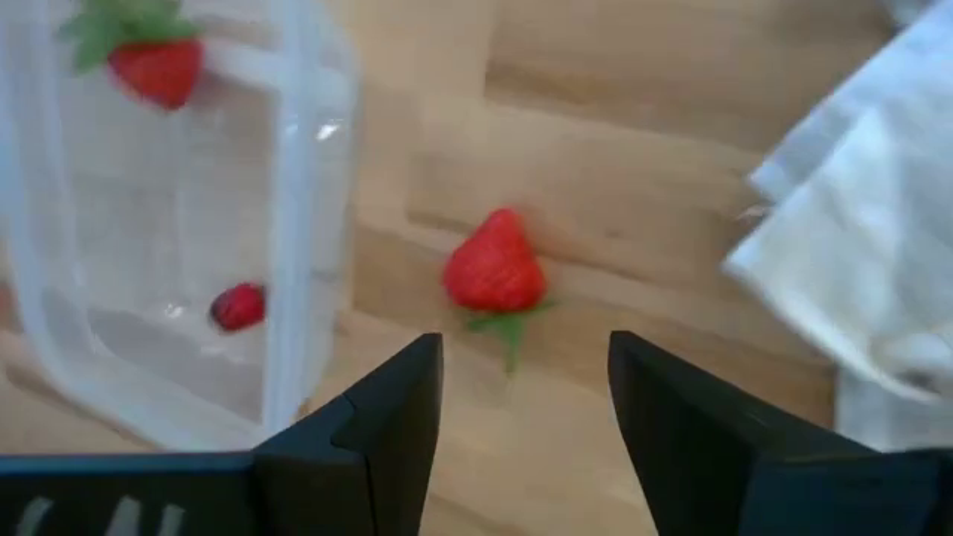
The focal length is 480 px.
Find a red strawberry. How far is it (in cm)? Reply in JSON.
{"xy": [236, 311], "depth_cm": 20.2}
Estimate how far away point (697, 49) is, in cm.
13.4
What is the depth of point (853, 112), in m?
0.115
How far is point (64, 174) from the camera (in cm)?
22.8
